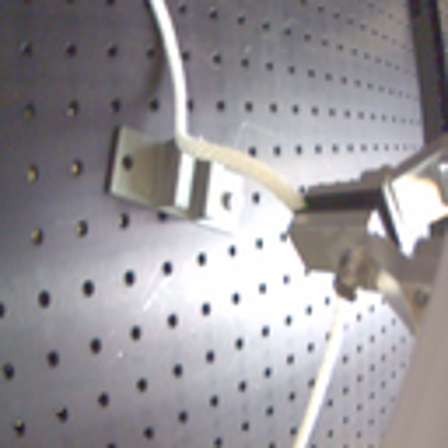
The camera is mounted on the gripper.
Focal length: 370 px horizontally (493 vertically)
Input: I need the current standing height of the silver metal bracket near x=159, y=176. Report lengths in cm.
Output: Roughly 2.9 cm.
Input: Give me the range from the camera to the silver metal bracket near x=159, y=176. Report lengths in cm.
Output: Roughly 20.5 cm.
